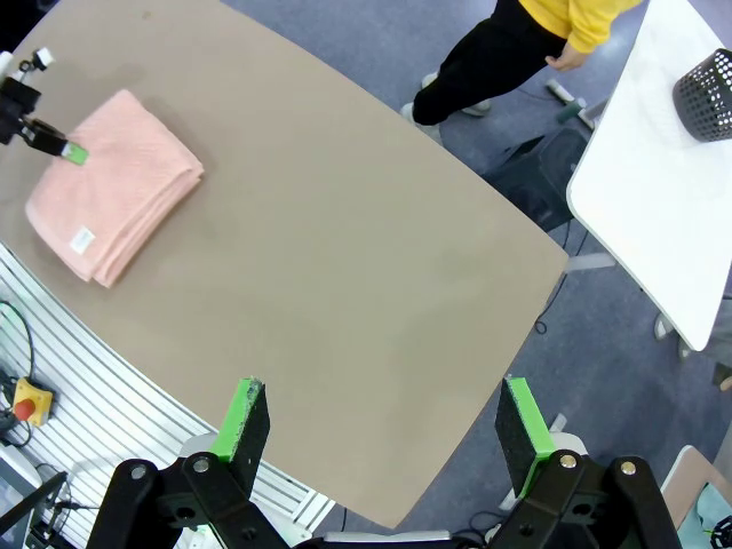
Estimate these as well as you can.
**Question:** Next: pixel (325, 38) or pixel (373, 333), which is closer to the camera?
**Answer:** pixel (373, 333)

**Question:** Between the small white label located at (81, 238) and pixel (162, 61), which is nearer the lens?
**Answer:** small white label located at (81, 238)

**Question:** depth of pixel (328, 344)
Give it in m.
**Answer:** 0.638

**Question:** Camera-wise, pixel (356, 165) or pixel (692, 501), which is closer?
**Answer:** pixel (356, 165)

**Question:** For this image, determine the depth of pixel (89, 381). Give it in m.
**Answer:** 0.689

